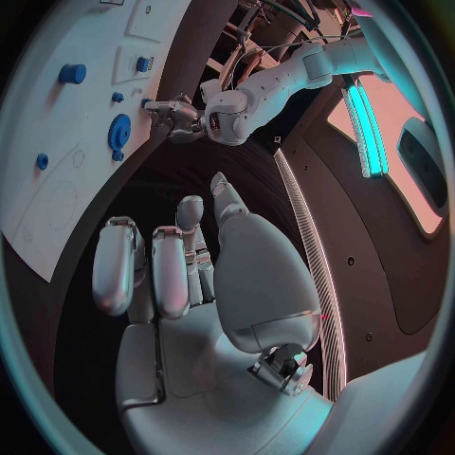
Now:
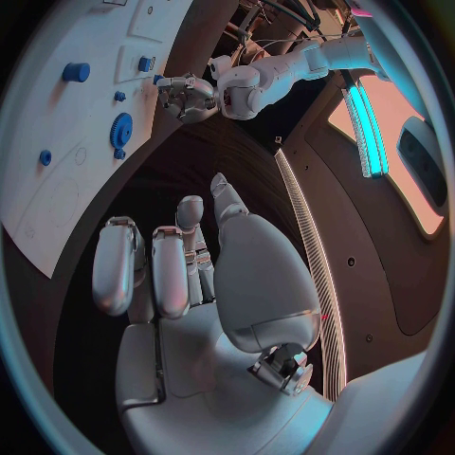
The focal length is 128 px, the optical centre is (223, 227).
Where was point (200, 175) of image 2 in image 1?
[199, 176]
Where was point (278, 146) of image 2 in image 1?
[277, 146]
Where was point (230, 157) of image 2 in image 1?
[230, 158]
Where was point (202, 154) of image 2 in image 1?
[201, 154]
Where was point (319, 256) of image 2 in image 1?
[319, 256]
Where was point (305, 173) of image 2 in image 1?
[305, 173]
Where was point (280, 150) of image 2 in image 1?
[279, 150]
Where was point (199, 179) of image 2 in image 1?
[199, 179]
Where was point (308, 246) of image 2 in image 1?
[308, 247]
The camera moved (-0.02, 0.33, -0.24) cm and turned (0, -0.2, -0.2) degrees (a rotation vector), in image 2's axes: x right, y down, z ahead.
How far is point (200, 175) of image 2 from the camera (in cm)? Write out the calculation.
In image 1: (199, 176)
Lens distortion: too large to triangulate
Depth ≈ 106.6 cm
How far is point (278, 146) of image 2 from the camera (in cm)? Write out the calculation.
In image 1: (277, 146)
Lens distortion: too large to triangulate
Depth ≈ 270.1 cm
